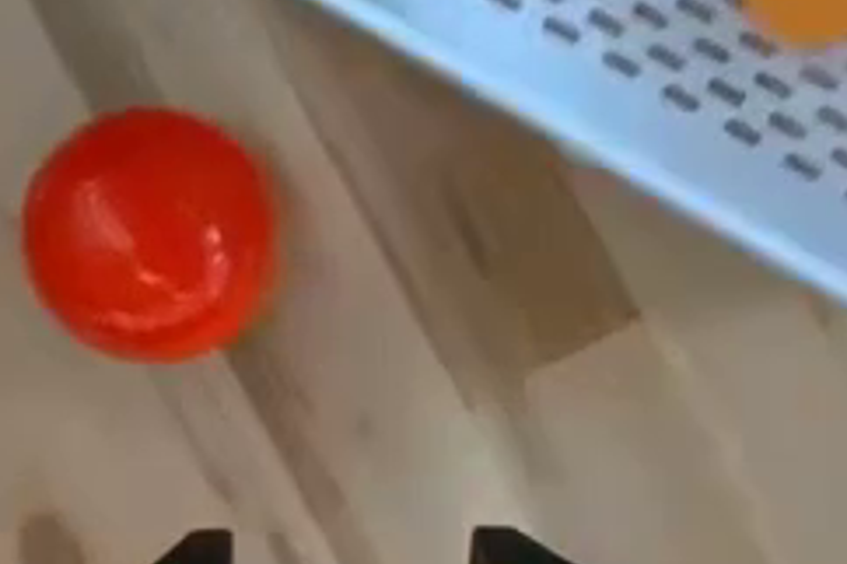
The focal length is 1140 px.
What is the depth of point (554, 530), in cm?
26.1
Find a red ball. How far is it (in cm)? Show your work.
Location: (152, 229)
Opposite edges: (22, 234), (278, 234)
Apparent size = 278 - 22 = 256 px
Physical size: about 5.2 cm
Distance from the camera = focal length * physical size / apparent size = 1140 * 5.2 / 256 = 23.2 cm
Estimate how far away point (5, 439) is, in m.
0.281
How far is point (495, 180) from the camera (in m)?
0.250
